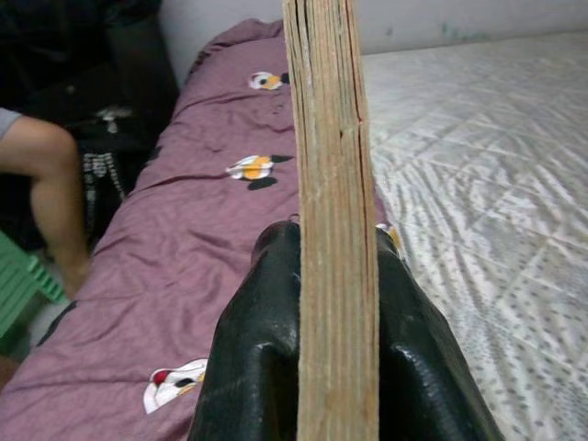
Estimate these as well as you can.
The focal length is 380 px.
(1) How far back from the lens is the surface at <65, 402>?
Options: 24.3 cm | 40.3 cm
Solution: 40.3 cm
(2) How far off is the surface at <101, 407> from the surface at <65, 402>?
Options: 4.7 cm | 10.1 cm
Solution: 4.7 cm
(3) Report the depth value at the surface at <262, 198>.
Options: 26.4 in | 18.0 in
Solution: 26.4 in
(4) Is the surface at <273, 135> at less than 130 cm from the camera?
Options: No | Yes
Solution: Yes
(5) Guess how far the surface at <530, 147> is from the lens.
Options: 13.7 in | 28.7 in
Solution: 28.7 in
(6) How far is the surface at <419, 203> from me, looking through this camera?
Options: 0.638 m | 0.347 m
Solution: 0.638 m
